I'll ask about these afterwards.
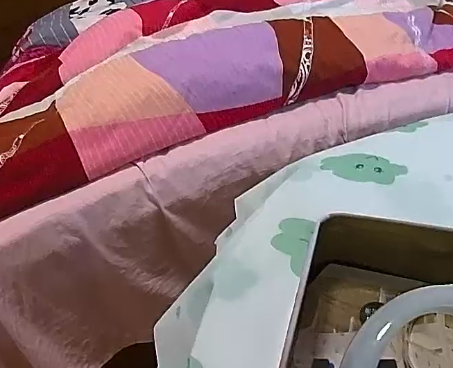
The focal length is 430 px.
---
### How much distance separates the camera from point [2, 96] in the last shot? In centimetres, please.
100.3

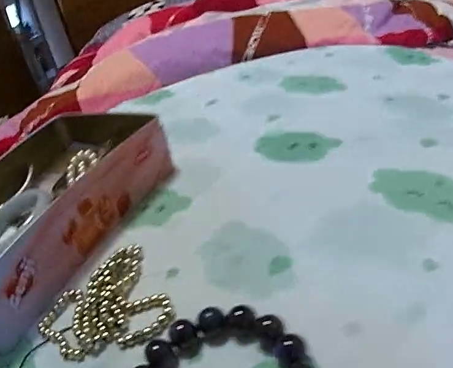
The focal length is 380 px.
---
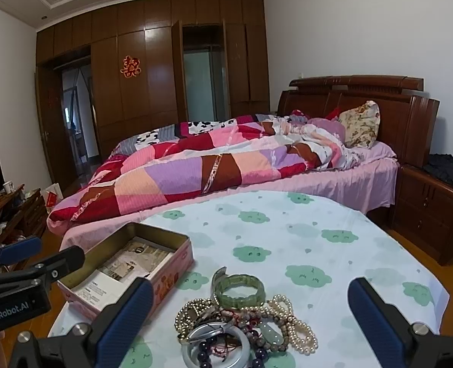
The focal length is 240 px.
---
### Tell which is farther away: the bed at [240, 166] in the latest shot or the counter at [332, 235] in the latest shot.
bed

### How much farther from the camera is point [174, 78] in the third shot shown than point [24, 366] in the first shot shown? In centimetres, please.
238.8

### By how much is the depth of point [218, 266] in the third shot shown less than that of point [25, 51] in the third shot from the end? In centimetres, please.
96.5

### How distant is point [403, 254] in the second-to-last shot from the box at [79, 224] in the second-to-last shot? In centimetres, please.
19.2

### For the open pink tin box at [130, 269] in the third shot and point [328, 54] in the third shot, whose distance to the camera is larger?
point [328, 54] in the third shot

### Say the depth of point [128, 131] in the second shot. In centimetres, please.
31.1

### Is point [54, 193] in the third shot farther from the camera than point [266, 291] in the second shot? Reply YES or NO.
YES

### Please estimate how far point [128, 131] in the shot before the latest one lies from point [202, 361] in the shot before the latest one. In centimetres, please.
21.4

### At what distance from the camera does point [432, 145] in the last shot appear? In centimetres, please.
114.1

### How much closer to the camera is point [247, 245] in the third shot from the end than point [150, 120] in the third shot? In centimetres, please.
289.6

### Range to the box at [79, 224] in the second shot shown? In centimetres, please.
22.7

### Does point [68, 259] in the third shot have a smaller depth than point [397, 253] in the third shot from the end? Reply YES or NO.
YES

